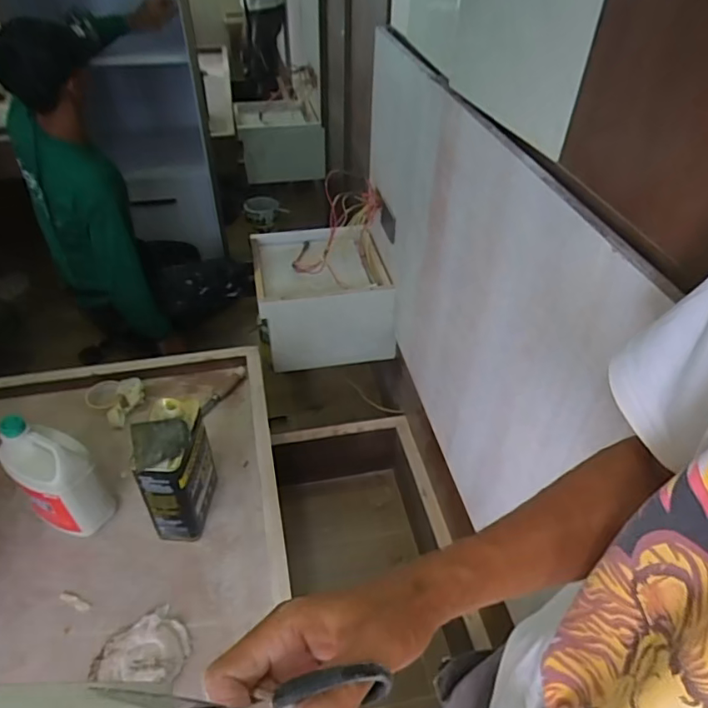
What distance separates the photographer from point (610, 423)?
0.596 metres

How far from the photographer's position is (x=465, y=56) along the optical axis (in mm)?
856

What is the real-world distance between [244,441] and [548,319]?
0.788 m

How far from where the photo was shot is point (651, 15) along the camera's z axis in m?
0.526

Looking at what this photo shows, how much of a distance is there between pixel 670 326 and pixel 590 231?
0.292 m

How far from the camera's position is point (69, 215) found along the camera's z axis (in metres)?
1.499

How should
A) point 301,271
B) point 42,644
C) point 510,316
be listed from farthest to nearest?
point 301,271 → point 42,644 → point 510,316

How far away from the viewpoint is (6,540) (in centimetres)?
105.7

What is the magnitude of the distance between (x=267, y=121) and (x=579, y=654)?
8.106ft

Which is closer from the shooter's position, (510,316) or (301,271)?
(510,316)

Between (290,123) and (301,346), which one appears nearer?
(301,346)

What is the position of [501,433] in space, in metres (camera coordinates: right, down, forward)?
(0.239, 0.128, 0.864)

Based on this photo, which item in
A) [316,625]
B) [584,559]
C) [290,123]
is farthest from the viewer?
[290,123]

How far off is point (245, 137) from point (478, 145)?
167.9cm

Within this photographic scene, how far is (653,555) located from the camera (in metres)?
0.267

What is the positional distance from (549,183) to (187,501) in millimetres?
807

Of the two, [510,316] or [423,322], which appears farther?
[423,322]

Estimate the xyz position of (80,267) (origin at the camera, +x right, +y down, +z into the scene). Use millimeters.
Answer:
(-803, -253, 1569)

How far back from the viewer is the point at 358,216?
1539 mm

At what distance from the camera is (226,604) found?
979mm

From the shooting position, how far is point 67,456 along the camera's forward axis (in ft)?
3.153

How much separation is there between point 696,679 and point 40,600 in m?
1.094

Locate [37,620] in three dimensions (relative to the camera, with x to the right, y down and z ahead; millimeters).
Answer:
(-566, 475, 955)
